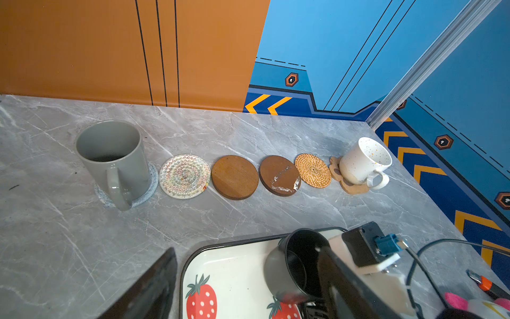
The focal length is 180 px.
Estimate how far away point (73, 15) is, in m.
0.35
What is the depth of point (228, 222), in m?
0.35
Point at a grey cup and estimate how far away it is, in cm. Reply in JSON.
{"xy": [109, 145], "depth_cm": 29.3}
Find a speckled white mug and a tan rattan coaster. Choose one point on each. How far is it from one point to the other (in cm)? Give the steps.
Speckled white mug: pixel (367, 160), depth ≈ 43.0 cm
Tan rattan coaster: pixel (314, 172), depth ≈ 49.0 cm
Offset in the image plane ≈ 11.1 cm
Depth offset = 49.0 - 43.0 = 6.0 cm
Distance = √(offset in the image plane² + depth offset²) = √(11.1² + 6.0²) = 12.6 cm
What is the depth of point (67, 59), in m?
0.40
